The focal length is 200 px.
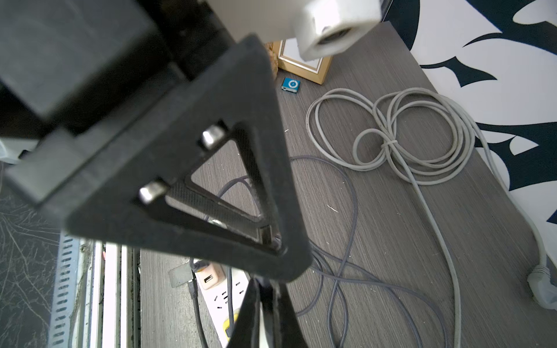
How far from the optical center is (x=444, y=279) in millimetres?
324

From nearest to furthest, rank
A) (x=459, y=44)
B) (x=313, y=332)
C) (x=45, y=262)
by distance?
(x=313, y=332) → (x=45, y=262) → (x=459, y=44)

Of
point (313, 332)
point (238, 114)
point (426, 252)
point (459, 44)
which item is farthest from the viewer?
point (459, 44)

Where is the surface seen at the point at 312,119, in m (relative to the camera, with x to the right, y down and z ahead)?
(0.099, -0.119, 0.441)

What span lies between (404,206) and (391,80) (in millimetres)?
286

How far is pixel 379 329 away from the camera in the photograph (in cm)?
30.6

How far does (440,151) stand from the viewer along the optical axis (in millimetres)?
399

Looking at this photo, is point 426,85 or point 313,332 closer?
point 313,332

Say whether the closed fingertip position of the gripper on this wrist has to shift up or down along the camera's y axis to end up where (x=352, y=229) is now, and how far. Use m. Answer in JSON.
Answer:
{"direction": "down", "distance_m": 0.041}

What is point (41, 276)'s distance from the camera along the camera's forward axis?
358 millimetres

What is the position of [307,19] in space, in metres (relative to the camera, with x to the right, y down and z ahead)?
(0.016, -0.061, 0.082)

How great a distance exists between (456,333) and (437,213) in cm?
17.4

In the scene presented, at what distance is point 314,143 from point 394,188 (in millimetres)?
176

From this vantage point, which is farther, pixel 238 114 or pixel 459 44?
pixel 459 44

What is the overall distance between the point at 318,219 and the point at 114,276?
383 mm

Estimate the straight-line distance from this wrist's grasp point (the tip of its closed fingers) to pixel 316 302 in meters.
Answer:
0.28

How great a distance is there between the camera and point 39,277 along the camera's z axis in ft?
1.17

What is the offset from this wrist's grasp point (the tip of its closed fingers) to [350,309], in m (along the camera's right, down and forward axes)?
(0.133, 0.153, 0.222)

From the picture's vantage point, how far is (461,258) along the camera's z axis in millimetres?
333

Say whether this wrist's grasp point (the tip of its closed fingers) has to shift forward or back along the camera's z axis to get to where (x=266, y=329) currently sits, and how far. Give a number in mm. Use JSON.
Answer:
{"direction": "back", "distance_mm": 28}

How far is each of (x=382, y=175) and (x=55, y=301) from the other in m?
0.64

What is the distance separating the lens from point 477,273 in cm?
32.4

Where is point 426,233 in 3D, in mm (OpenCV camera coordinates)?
(285, 96, 350)

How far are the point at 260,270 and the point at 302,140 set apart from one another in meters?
0.37

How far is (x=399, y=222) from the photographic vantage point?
35.8 cm

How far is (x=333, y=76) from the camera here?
0.48m

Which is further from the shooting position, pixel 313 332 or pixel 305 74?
pixel 305 74
